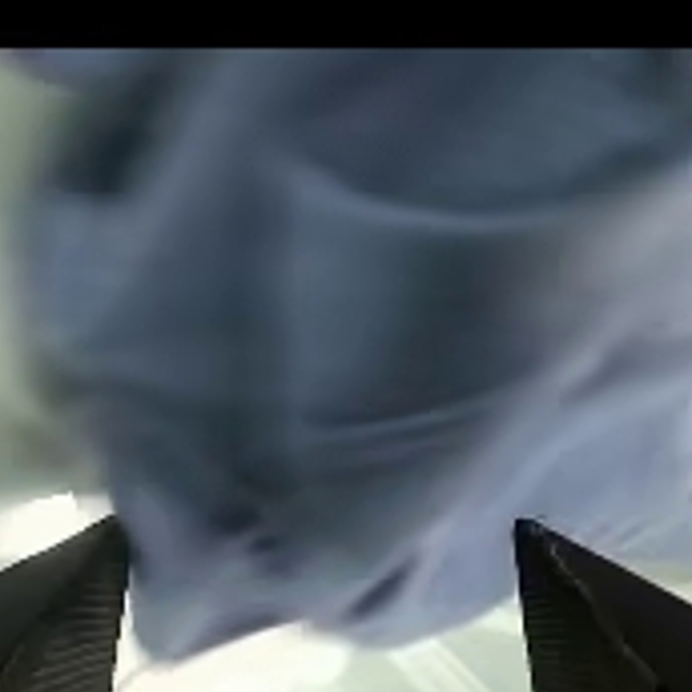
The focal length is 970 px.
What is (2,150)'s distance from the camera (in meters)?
0.142

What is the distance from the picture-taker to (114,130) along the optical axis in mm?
150

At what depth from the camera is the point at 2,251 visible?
0.148 m

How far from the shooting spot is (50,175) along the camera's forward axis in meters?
0.147
